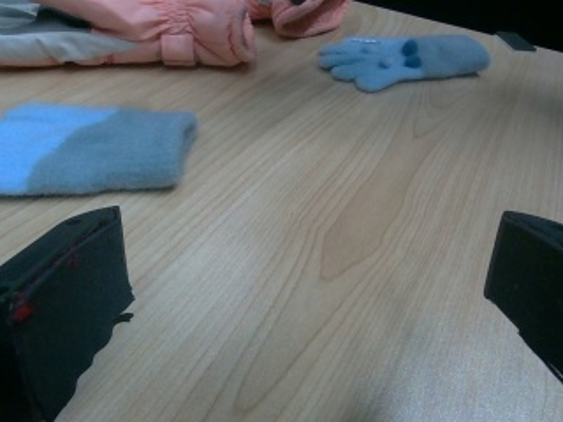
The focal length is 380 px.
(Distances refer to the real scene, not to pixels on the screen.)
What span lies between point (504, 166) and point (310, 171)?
0.116 metres

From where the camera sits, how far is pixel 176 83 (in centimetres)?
25.9

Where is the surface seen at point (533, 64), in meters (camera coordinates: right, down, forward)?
(0.225, -0.131, 0.345)

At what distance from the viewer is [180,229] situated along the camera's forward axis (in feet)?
0.538

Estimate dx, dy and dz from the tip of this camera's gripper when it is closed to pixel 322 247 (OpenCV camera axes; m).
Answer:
(0.011, 0.008, 0.051)

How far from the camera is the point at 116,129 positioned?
0.192 metres

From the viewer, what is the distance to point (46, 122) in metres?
0.196

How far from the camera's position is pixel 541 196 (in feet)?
0.677

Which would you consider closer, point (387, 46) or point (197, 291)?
point (197, 291)

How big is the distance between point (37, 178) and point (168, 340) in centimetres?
9.9

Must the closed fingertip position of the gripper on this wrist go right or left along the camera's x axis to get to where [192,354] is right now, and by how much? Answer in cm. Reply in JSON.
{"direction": "left", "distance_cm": 3.6}

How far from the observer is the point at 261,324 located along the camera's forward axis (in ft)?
0.444

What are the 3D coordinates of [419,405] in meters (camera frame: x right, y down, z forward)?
(0.043, 0.061, 0.121)

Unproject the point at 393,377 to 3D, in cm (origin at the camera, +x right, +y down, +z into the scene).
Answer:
(3.7, 5.5, 12.6)

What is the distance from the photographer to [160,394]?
0.377 ft

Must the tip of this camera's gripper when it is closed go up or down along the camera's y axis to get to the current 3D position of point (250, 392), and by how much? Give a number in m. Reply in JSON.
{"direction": "down", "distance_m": 0.049}

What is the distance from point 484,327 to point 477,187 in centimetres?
9.0

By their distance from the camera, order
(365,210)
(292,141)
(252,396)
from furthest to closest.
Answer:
(292,141), (365,210), (252,396)

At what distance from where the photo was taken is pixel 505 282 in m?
0.087

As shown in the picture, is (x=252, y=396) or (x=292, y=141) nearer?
(x=252, y=396)

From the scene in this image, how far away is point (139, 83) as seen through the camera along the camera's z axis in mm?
256

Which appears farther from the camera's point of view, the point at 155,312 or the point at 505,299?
the point at 155,312

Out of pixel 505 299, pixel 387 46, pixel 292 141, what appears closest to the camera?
pixel 505 299

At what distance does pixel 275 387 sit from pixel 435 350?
5.8 centimetres

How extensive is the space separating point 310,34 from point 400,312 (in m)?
0.278

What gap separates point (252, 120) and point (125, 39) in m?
0.104

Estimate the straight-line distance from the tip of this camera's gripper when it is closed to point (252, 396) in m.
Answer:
0.052
